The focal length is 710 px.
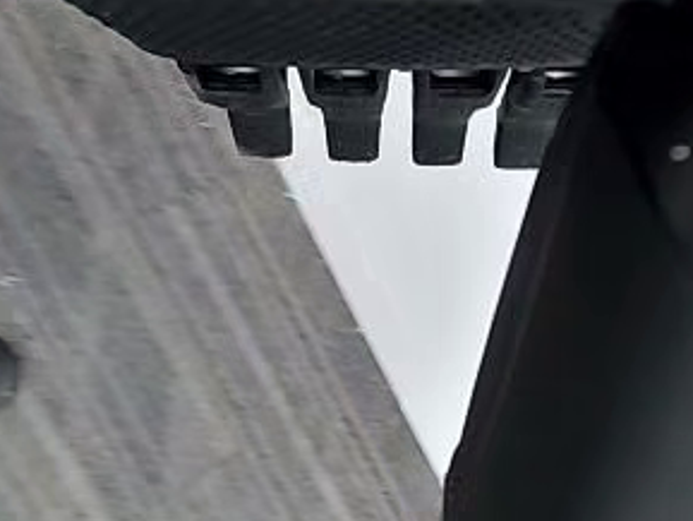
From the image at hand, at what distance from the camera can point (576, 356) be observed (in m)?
0.05

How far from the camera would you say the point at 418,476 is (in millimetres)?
688

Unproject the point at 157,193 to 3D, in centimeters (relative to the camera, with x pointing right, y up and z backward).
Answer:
(-16.1, 5.8, -62.6)

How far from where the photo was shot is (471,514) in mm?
63

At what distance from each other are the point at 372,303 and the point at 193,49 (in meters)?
0.56

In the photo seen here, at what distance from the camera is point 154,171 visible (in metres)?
0.63

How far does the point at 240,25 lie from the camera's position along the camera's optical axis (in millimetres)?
79

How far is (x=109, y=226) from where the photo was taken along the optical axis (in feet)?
2.00

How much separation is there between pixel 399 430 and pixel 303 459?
0.326 feet

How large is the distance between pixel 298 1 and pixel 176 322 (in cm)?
57.4

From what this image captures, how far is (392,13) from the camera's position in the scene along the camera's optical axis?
0.07 m

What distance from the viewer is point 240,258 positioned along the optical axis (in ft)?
2.13

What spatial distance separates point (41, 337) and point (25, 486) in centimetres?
11.5

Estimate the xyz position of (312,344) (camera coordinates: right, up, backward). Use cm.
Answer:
(-3.0, -7.7, -66.5)

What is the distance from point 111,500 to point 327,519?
0.617ft

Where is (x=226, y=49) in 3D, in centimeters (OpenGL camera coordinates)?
(-1.4, 2.5, -8.6)

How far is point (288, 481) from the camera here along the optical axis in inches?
25.20
